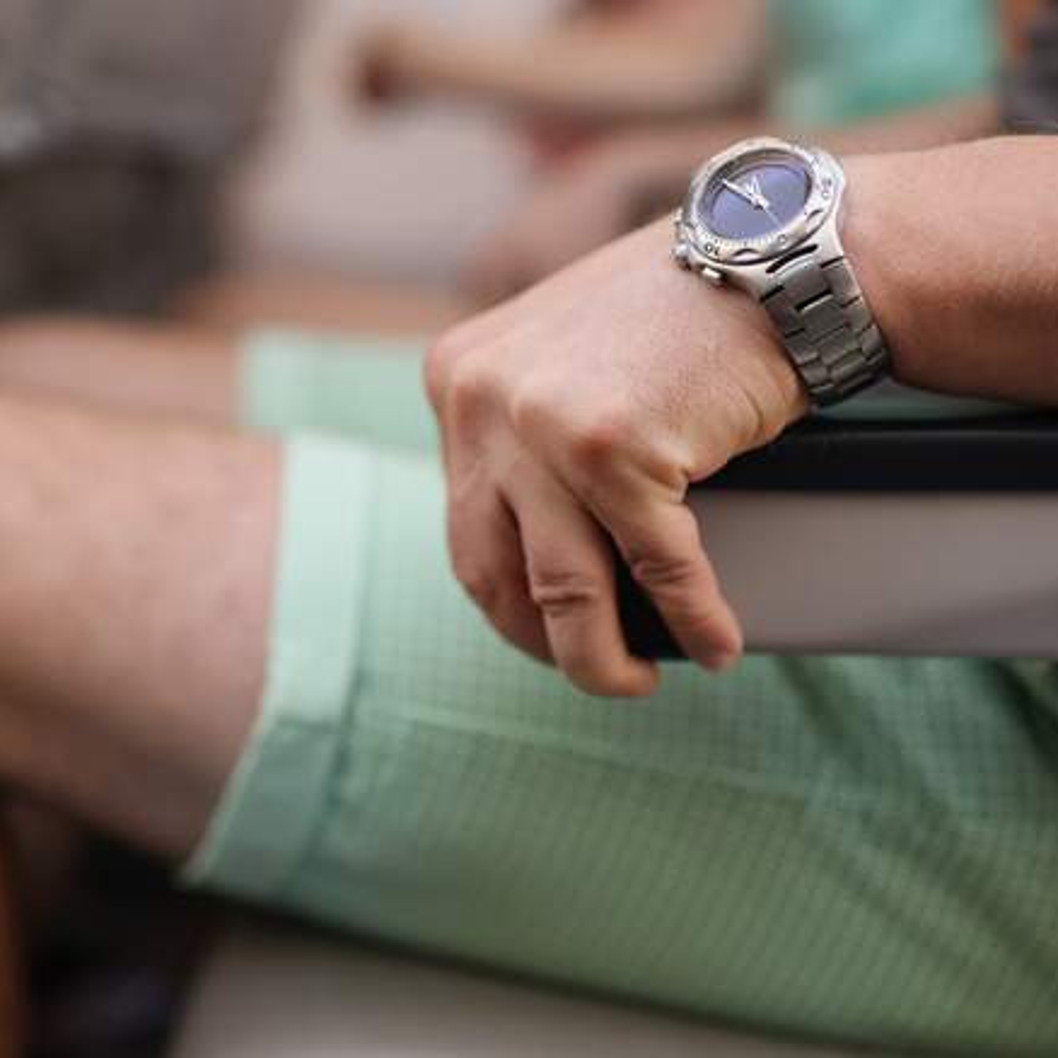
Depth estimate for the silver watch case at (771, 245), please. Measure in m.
Approx. 0.358 m
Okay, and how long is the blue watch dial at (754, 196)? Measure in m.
Approx. 0.026 m
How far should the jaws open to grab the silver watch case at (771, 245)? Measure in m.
Approx. 0.041 m
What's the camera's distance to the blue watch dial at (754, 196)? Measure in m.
Approx. 0.370 m
